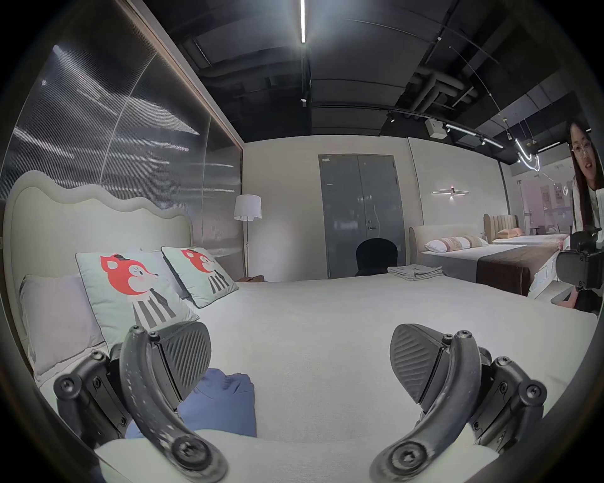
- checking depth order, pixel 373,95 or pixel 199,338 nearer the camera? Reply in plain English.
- Pixel 199,338 is closer to the camera.
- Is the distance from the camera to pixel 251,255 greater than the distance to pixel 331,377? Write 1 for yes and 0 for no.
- 1
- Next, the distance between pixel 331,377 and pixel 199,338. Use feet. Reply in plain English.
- That's roughly 1.1 ft.
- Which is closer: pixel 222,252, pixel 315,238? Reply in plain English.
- Pixel 222,252 is closest.
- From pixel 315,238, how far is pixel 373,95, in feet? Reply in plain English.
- Somewhere around 7.9 ft.
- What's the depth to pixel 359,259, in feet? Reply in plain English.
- Depth: 6.6 ft.
